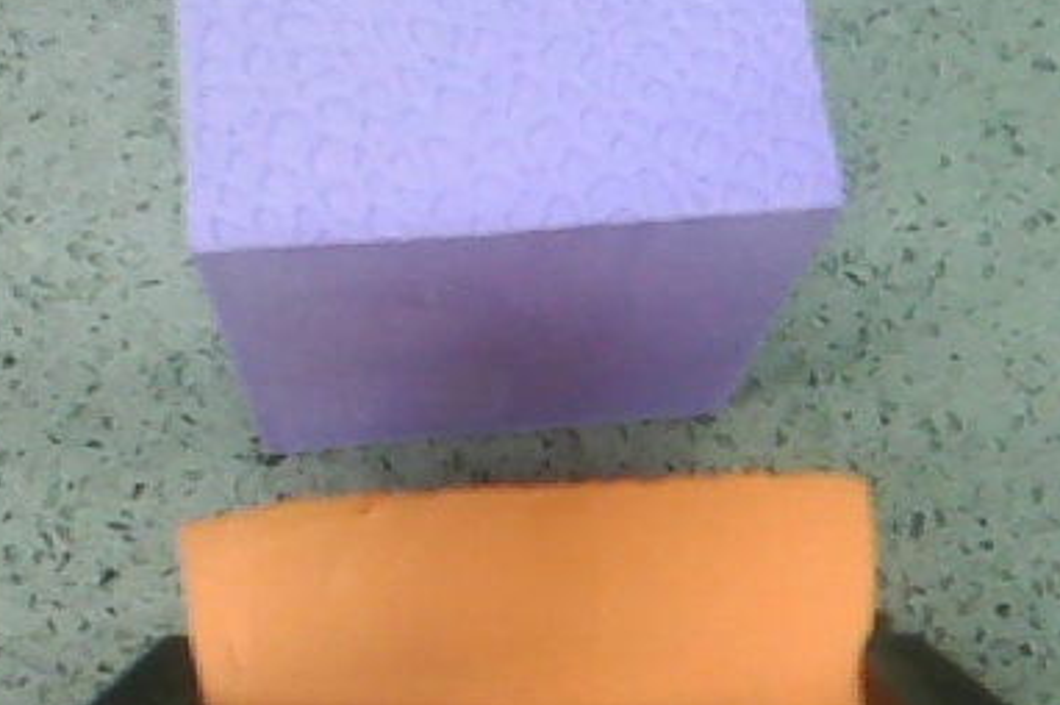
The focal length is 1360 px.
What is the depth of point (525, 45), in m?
0.129
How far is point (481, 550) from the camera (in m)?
0.109
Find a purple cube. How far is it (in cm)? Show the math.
Pixel: (509, 140)
Opposite edges: (187, 131), (822, 103)
Size in the image = √((822 − 187)² + (131 − 103)²) = 636 px
Physical size ≈ 5.9 cm
Depth = focal length × physical size ÷ size in the image = 1360 × 5.9 ÷ 636 = 12.6 cm
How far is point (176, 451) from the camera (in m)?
0.175
